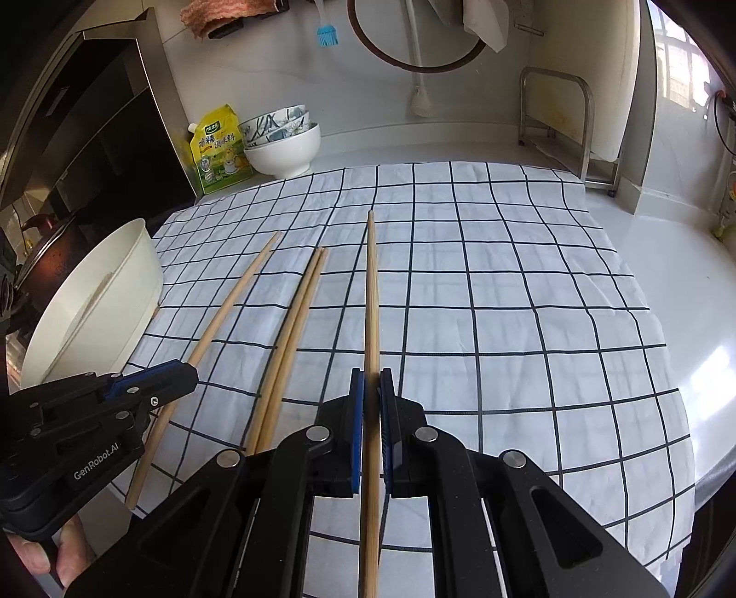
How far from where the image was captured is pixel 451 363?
6.58 inches

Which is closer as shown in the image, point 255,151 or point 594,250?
point 594,250

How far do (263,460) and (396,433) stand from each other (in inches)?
1.61

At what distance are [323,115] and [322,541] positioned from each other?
0.585m

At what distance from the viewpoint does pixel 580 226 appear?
0.232 m

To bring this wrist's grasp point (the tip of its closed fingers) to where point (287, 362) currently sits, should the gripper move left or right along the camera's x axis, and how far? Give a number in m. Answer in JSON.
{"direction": "left", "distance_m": 0.057}

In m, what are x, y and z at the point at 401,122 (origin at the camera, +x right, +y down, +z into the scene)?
(0.059, -0.354, 0.434)

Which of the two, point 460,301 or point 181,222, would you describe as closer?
point 460,301

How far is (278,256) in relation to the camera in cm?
26.9

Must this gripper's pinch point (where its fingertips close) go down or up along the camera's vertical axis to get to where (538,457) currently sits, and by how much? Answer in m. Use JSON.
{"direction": "down", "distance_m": 0.040}

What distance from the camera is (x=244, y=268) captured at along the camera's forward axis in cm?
27.1

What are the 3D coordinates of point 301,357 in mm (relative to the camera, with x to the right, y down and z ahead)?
(-46, 30, 188)

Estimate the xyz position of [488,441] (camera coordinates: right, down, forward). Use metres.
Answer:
(0.064, 0.069, 0.131)

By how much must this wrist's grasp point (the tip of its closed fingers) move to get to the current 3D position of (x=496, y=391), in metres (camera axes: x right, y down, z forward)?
(0.073, 0.009, 0.020)

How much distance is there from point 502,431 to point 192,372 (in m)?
0.181

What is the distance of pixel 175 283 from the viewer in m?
0.288

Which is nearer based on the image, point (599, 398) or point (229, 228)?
point (599, 398)

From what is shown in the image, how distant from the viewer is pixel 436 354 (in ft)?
0.567

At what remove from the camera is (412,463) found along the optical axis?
71 millimetres

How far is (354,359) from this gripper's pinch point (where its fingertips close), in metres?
0.053

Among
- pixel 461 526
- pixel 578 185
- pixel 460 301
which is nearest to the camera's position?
pixel 461 526

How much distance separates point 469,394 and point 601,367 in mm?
98

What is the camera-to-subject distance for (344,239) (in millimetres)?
269

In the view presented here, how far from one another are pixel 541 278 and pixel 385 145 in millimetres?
406

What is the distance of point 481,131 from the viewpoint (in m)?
0.419

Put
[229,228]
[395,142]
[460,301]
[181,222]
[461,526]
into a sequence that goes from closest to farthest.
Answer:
[461,526] < [460,301] < [229,228] < [181,222] < [395,142]

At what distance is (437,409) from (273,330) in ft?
0.435
